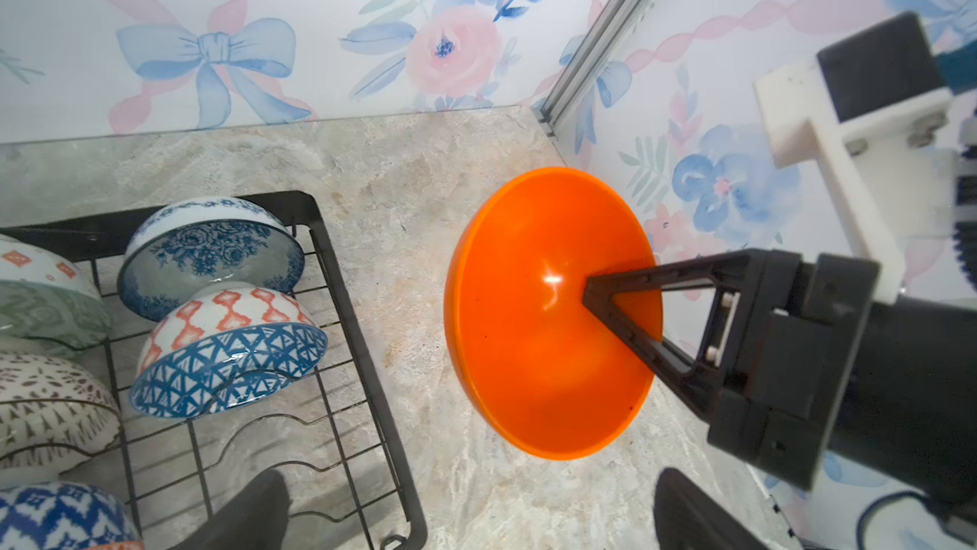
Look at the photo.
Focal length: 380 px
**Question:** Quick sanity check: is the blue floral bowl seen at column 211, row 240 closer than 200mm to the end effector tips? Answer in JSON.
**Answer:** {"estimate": false}

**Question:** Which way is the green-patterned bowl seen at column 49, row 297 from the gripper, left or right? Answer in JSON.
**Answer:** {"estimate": "left"}

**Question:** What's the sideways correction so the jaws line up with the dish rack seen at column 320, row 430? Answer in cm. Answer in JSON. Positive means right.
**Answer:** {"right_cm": -12.8}

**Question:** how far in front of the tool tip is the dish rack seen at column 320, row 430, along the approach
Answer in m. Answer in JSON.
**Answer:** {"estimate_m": 0.175}

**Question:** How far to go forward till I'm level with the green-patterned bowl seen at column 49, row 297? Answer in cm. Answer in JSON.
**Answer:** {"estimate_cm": 13.7}

